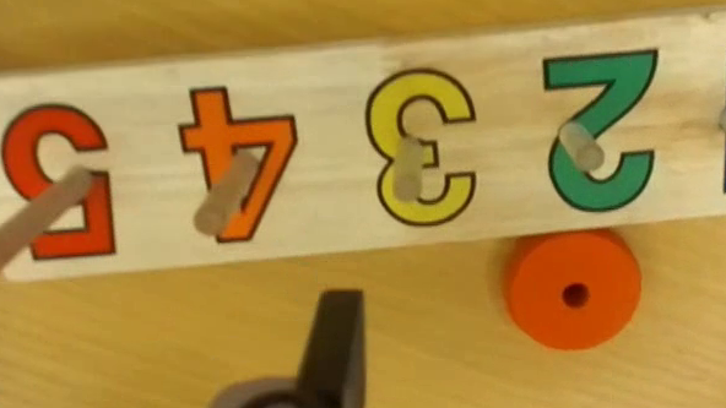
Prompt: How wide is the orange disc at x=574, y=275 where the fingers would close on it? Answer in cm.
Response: approximately 3.6 cm

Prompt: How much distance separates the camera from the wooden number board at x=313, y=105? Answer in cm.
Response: approximately 21.8 cm

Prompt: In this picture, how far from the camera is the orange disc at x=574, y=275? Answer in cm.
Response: approximately 23.9 cm

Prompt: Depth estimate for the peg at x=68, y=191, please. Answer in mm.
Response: approximately 209 mm

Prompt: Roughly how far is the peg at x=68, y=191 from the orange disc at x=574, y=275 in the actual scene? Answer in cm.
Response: approximately 12.8 cm

